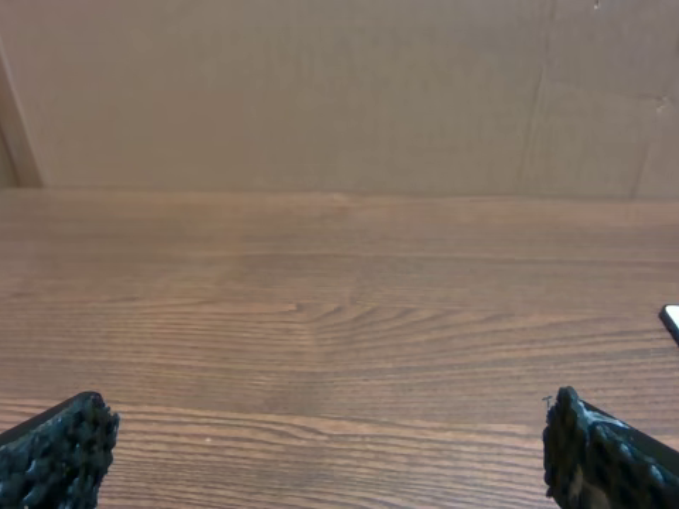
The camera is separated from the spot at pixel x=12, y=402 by 31.7 cm.
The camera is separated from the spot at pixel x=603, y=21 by 50.5 cm.
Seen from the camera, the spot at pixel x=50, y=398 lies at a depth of 32.0 cm.
